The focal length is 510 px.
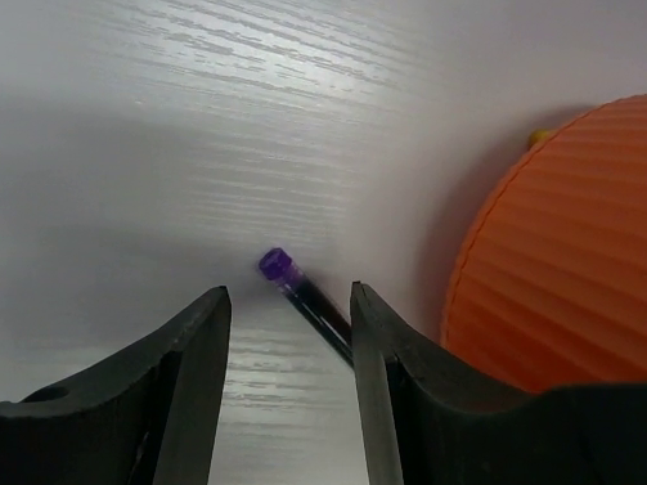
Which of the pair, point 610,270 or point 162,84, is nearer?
point 610,270

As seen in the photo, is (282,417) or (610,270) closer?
(610,270)

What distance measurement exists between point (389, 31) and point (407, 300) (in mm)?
88

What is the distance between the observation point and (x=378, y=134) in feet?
0.522

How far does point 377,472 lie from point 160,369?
0.043 meters

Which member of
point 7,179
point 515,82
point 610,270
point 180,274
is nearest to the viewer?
point 610,270

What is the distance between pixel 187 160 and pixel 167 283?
1.45 inches

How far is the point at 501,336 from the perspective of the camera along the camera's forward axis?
5.13 inches

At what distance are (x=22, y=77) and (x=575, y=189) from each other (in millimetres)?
139

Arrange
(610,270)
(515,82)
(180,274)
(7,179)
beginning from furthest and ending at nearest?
(515,82) → (180,274) → (7,179) → (610,270)

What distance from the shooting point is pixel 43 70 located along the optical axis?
0.125 metres

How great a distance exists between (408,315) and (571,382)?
2.91 inches

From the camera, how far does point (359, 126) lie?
15.6cm

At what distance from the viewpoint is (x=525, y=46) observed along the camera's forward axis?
16.9 cm

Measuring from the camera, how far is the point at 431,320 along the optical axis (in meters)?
0.183

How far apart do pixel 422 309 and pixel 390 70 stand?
0.082 m

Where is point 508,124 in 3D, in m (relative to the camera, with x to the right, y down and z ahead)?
(0.063, -0.040, 0.174)

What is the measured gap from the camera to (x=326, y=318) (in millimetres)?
164

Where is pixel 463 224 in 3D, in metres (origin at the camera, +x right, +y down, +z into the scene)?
(0.048, -0.006, 0.178)

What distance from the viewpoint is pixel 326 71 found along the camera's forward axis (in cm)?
14.9

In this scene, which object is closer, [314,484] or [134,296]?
[134,296]

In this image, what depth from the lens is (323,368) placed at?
0.174 meters

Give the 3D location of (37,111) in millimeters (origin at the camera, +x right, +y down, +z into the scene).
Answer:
(-74, -34, 127)
